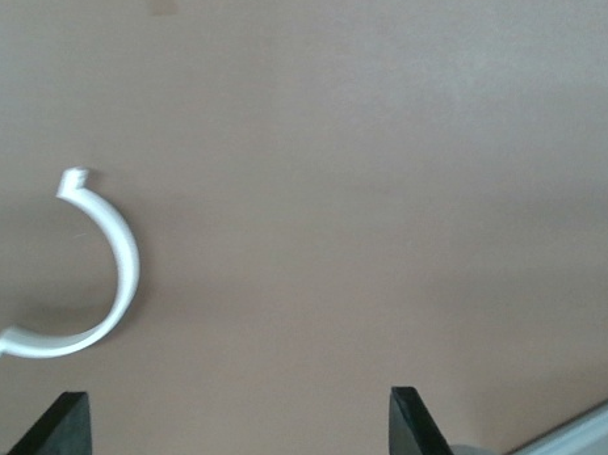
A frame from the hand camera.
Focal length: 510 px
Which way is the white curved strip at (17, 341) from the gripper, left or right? left
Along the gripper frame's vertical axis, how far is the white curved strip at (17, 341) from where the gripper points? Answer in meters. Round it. down by 0.09
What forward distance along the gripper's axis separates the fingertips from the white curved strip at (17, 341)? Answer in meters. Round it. 0.30
